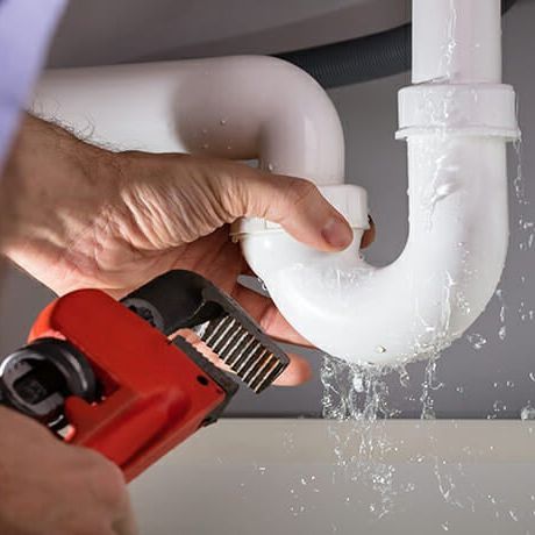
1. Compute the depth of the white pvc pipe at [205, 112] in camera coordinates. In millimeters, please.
838 millimeters
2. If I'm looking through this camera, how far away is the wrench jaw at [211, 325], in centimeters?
73.6 centimeters
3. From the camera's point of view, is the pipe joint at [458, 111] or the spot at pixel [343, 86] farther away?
The spot at pixel [343, 86]
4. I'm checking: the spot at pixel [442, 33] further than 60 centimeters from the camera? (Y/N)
Y
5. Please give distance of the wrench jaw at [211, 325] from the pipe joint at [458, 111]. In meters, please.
0.148 meters
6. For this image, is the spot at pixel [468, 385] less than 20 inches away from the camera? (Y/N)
N
